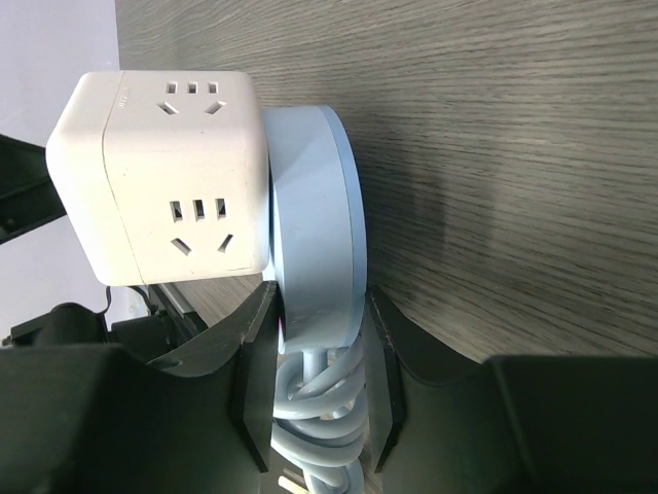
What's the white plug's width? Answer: 5.7 cm
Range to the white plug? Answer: 10.7 cm
